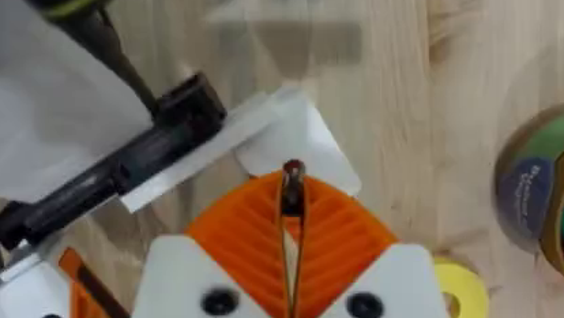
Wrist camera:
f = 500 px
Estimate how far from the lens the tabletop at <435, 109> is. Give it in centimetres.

Roughly 40.8 centimetres.

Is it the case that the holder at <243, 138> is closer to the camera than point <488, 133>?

yes

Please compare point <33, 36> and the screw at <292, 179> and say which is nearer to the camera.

point <33, 36>

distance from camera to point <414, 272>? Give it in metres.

About 0.148 metres from the camera.

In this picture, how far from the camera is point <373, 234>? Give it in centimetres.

16.6 centimetres, roughly.

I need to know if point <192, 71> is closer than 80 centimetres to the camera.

yes

